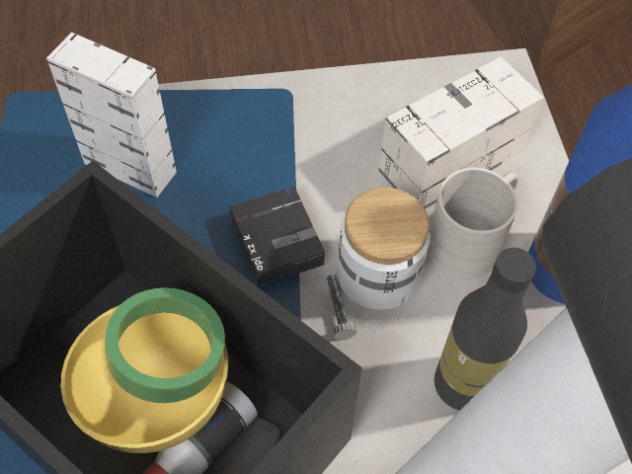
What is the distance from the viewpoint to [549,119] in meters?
1.001

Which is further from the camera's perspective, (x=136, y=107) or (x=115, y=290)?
(x=115, y=290)

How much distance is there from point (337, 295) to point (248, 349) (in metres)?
0.122

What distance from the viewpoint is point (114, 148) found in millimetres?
887

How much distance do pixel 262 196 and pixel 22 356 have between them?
29.6 cm

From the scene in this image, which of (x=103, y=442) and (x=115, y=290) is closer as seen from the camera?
(x=103, y=442)

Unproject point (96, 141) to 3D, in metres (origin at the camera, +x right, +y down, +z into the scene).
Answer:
(-0.230, -0.100, 0.895)

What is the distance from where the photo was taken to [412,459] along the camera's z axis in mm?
432

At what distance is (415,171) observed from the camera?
34.57 inches

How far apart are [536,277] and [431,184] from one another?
0.481 feet

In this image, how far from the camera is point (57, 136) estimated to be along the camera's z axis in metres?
0.971

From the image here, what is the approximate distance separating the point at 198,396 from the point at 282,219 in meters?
0.217

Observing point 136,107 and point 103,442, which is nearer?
point 103,442

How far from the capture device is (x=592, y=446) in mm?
306

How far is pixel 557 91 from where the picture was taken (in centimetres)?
223.6

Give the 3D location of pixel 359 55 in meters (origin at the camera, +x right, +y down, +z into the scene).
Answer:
(0.119, -0.490, 2.288)

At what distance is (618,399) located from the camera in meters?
0.260
